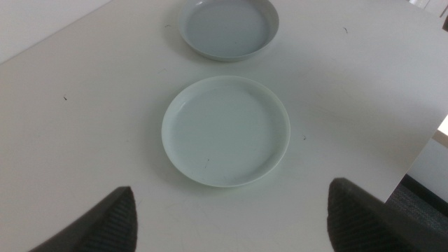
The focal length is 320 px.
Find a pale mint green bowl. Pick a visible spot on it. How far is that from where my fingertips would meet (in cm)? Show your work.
Where the fingertips would meet: pixel (234, 208), depth ≈ 11.9 cm
Pale mint green bowl: pixel (225, 130), depth ≈ 48.9 cm
Ahead = object depth − fingertip depth = 48.9 − 11.9 = 37.0 cm
Right of the fingertips ≈ -0.1 cm
Down from the fingertips ≈ -2.4 cm
Straight-line distance = √(ahead² + right² + down²) = √(37.0² + (-0.1)² + (-2.4)²) = 37.1 cm
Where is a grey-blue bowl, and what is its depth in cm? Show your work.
Location: (227, 26)
Opposite edges: (179, 30), (277, 30)
Apparent size = 277 − 179 = 98 px
Actual size ≈ 18.8 cm
Depth = focal length × actual size / apparent size = 320 × 18.8 / 98 = 61.4 cm
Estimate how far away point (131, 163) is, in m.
0.465
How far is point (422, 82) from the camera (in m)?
0.537
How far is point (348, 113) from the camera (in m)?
0.505
